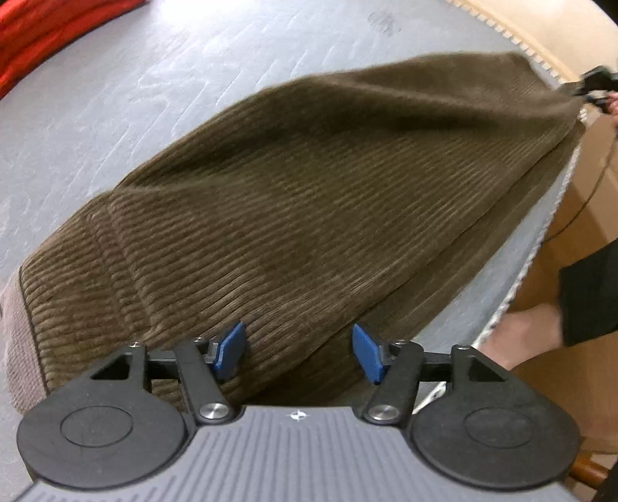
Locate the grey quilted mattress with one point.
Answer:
(153, 77)

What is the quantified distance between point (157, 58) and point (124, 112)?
141 millimetres

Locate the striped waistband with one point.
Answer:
(19,333)

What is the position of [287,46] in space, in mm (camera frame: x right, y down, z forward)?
(-24, -320, 354)

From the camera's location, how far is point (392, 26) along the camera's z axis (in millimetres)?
414

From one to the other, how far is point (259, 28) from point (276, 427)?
54.4cm

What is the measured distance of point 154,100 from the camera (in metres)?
0.305

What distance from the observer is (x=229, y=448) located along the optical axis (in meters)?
0.049

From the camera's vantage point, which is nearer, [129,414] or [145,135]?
[129,414]

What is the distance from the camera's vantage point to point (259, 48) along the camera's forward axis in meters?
0.352

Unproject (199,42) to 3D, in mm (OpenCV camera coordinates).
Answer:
(-172, -359, 361)

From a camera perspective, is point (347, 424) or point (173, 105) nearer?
point (347, 424)

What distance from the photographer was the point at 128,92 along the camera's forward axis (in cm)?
31.3

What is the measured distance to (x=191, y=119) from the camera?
11.45 inches

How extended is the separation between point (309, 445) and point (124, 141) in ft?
1.180

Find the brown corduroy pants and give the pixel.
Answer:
(309, 200)

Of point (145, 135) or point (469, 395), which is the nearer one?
point (469, 395)

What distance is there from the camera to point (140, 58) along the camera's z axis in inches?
13.71

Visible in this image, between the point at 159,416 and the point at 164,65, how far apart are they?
1.549ft

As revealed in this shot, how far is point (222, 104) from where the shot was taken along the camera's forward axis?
299 mm
